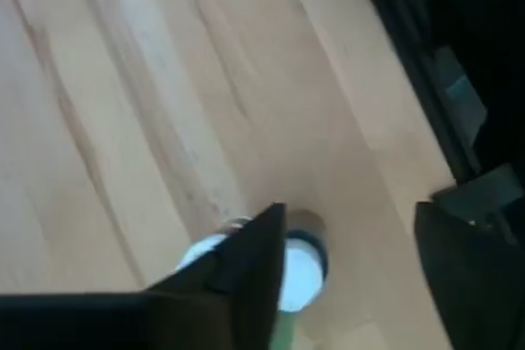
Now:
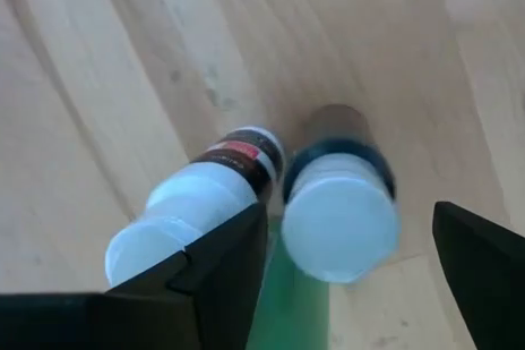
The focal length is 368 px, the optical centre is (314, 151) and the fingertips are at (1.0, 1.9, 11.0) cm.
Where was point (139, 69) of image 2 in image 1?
[165, 193]
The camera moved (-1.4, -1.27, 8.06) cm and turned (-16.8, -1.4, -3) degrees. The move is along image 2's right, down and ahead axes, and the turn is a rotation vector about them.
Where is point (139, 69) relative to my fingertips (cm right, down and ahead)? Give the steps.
Match in image 1: (165, 193)
Lens distortion: small
Without the rotation = (165, 193) rotated by (16.8, 1.4, 3) degrees = (174, 77)
Parallax in x = 174 − 139 = 35 px
Pixels from centre = 174 − 314 = -140 px
Depth = (focal length × move right − pixels from centre × move ahead) ÷ parallax = (368 × (-1.4) − (-140) × 8.06) ÷ 35 = (-515.2 − (-1128.4)) ÷ 35 = 613.2 ÷ 35 = 17.5 cm
Right of the camera = (x − centre x) × depth ÷ focal length = (139 − 314) × 17.5 ÷ 368 = -8.3 cm
Down from the camera = (y − centre y) × depth ÷ focal length = (69 − 151) × 17.5 ÷ 368 = -3.9 cm
Offset = (right, down, depth) − fingertips = (-8.3, -3.9, 17.5) − (1.0, 1.9, 11.0) = (-9.3, -5.8, 6.5) cm
Is that point where the fingertips would close? no
